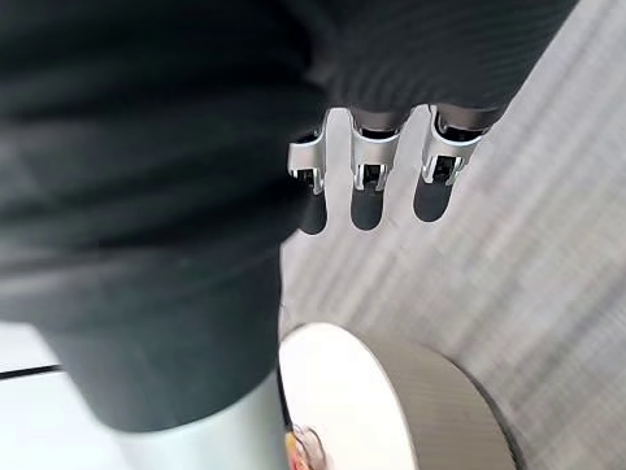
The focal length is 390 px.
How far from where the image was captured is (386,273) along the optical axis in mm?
1080

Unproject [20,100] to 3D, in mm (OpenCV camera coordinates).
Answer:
(-30, -14, 42)

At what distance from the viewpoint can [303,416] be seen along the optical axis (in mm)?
733

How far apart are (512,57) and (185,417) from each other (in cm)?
8.8

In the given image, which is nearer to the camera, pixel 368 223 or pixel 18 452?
pixel 368 223

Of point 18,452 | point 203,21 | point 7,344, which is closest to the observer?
point 203,21

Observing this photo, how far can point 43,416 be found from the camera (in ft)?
3.392

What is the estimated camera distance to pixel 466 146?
0.441 feet

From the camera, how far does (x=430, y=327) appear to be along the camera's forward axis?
887 millimetres

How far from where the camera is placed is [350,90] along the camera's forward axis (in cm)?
7.3

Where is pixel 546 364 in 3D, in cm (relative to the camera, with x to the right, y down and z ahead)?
(39.7, 22.0, 63.5)

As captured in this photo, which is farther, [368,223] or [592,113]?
[592,113]

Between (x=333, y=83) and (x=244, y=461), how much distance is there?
0.236 feet

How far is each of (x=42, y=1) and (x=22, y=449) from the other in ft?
4.091

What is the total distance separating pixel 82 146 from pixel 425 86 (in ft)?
0.195

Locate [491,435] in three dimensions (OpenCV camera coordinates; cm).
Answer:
(29.5, 33.2, 61.7)

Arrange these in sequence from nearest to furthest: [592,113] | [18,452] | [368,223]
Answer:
1. [368,223]
2. [592,113]
3. [18,452]

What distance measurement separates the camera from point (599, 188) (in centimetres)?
62.6

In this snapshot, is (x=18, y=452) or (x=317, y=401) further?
(x=18, y=452)

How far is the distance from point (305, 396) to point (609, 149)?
692 millimetres

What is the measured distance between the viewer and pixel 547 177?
714 mm

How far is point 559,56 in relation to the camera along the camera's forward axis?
29.52 inches
